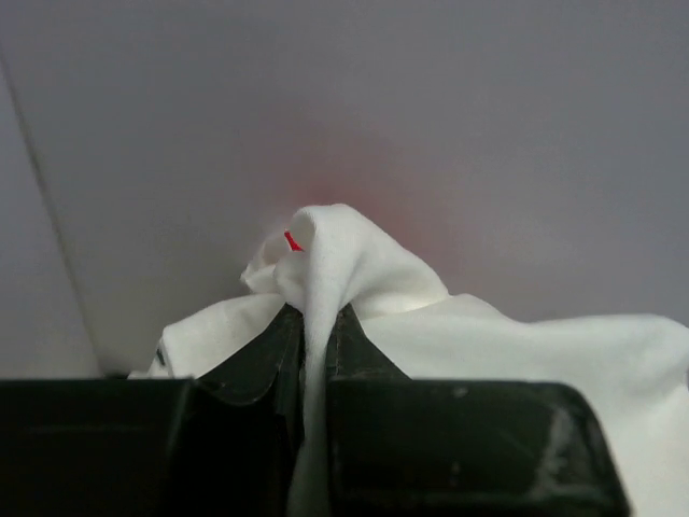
depth at pixel (x=298, y=93) (m) = 0.171
pixel (x=297, y=101) distance from lens (m) = 0.174
pixel (x=481, y=213) depth estimate (m) = 0.213
straight-line distance pixel (x=237, y=45) to pixel (x=577, y=199) (m) = 0.172
